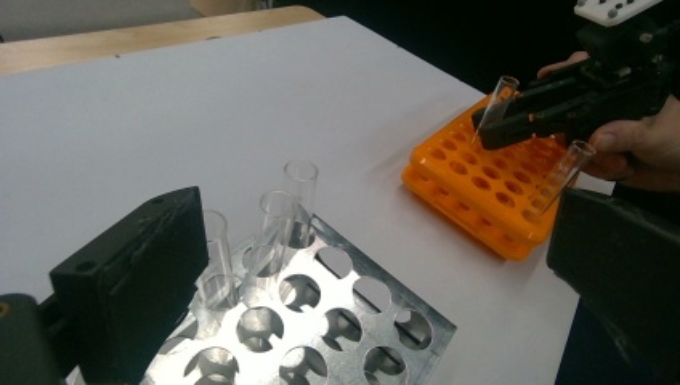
Q1. Using depth, how far is the point at (515,344) from the point at (546,321)?
A1. around 3.9 cm

Q2. Can you see whether the point at (515,344) or the point at (475,63) is farther from the camera?
A2. the point at (475,63)

Q3. Compute the depth of the point at (489,53) in camera coordinates.
A3. around 103.0 cm

